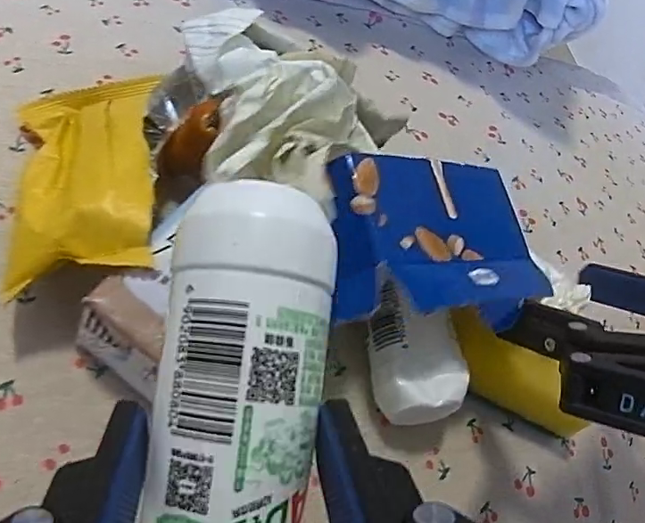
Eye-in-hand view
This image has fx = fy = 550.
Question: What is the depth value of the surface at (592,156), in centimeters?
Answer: I'd say 46.3cm.

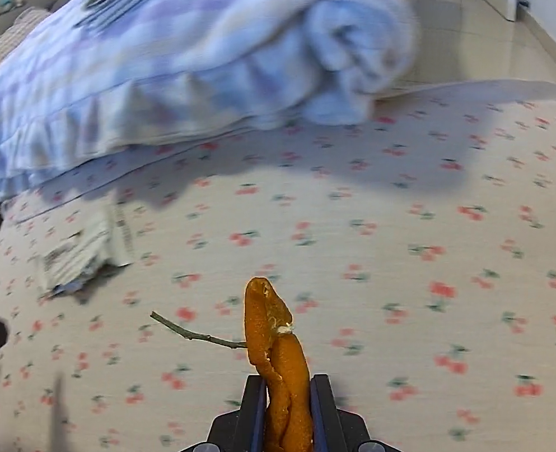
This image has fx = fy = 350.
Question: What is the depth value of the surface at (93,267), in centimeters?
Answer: I'd say 23.3cm.

